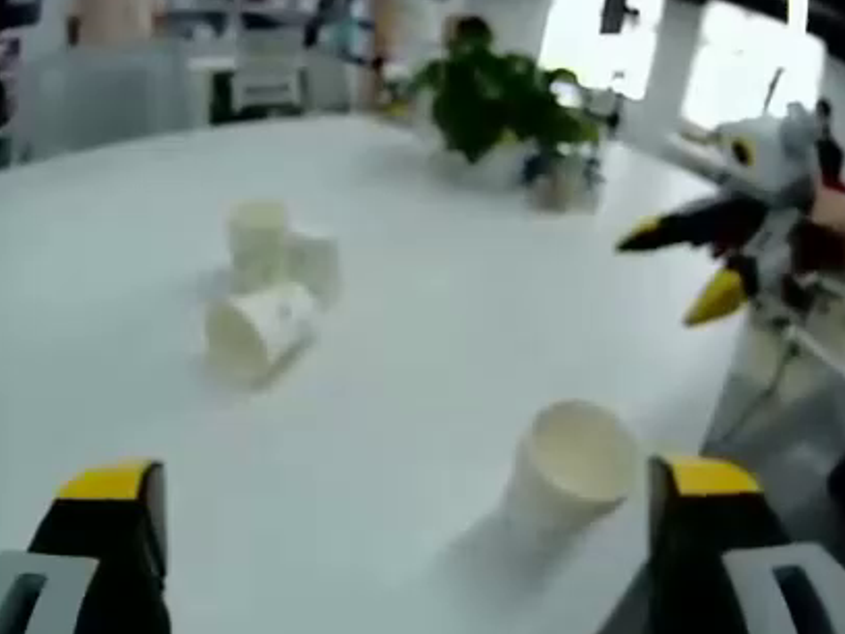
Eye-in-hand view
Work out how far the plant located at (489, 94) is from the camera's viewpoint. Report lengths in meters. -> 0.70
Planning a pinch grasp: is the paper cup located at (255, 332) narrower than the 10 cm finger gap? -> yes
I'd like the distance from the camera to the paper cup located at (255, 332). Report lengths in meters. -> 0.34
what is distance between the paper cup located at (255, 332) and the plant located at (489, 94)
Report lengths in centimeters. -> 58
